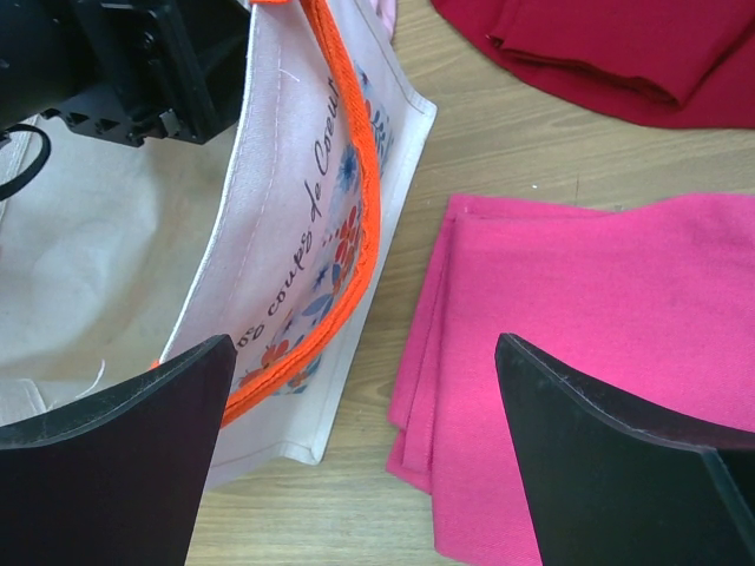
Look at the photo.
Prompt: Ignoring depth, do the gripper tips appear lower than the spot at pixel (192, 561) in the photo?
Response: No.

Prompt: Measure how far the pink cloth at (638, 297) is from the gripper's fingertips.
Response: About 0.257 m straight-line.

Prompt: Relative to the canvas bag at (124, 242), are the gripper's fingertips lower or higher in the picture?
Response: In the picture, the gripper's fingertips appear lower than the canvas bag at (124, 242).

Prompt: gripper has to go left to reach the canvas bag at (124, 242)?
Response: yes

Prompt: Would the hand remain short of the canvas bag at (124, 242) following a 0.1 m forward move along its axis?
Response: yes

